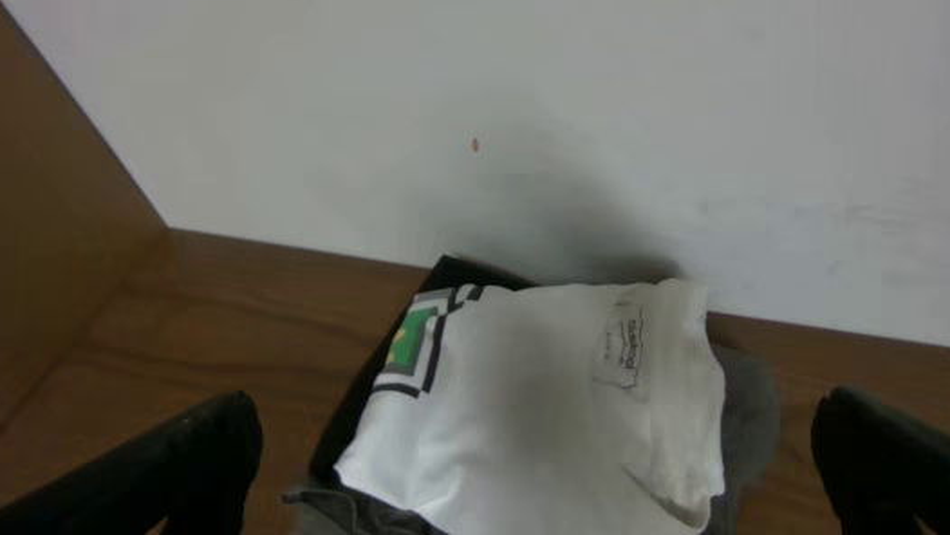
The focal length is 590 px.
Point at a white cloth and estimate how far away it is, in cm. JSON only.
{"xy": [553, 436], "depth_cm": 34.5}
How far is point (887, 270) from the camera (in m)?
0.457
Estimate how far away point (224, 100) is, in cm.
45.2
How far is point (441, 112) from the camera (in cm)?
42.2
